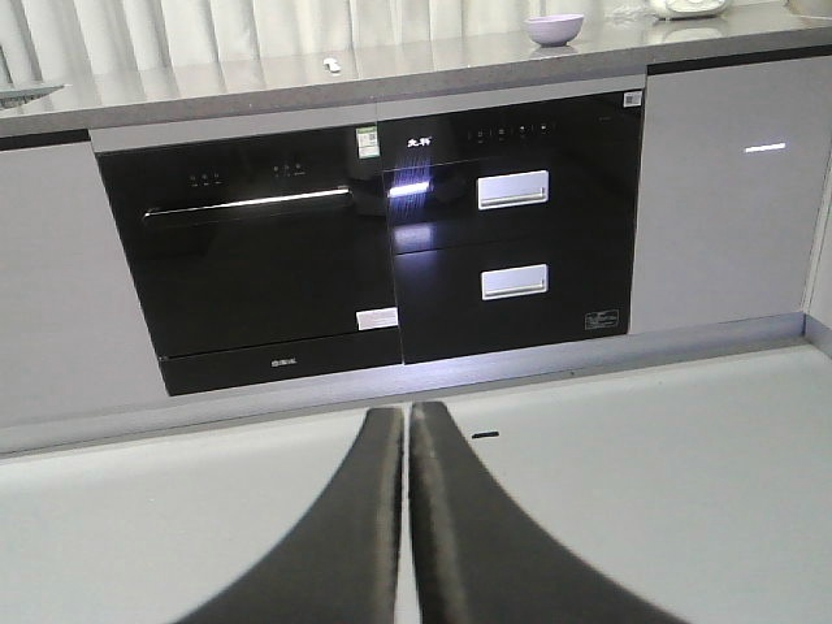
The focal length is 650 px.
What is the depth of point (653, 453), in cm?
142.2
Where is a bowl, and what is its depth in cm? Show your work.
Location: (559, 29)
Edges: (528, 32), (581, 27)
Span in the image = sqrt((581 - 528)^2 + (32 - 27)^2) = 53 px
Physical span ≈ 11.5 cm
Distance = focal length * physical span / span in the image = 650 * 11.5 / 53 = 141.0 cm
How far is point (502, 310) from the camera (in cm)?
160.9
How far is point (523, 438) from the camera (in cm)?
151.4
